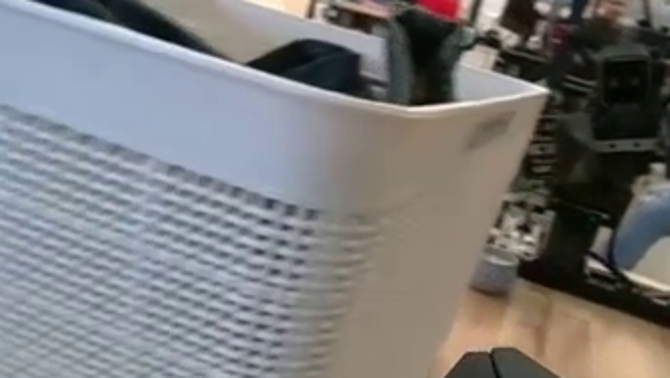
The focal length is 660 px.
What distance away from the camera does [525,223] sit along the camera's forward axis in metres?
0.765

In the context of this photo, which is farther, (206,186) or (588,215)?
(588,215)

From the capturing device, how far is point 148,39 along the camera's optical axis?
0.514 feet

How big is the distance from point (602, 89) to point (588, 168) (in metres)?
0.070

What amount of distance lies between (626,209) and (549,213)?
89 millimetres

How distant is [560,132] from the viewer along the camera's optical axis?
578mm

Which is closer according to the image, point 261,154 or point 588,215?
point 261,154

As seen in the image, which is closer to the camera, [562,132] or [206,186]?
[206,186]

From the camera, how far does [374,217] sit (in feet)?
0.534

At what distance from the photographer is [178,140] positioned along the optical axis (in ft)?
0.525

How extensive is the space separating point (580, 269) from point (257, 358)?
0.618 meters

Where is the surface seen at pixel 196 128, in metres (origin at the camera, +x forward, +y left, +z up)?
(0.157, 0.031, 0.013)

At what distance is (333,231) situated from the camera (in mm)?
158

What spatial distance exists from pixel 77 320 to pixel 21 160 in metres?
0.044

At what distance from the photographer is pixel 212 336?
0.172m

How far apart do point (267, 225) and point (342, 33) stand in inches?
13.92

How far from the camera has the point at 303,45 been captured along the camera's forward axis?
1.599 feet

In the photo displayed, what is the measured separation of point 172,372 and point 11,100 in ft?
0.258

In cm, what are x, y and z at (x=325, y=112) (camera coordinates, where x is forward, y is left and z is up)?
(14.5, 0.1, 1.6)

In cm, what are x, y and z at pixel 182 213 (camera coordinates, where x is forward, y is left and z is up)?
(16.6, 3.6, -0.6)

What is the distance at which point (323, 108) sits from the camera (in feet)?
0.475
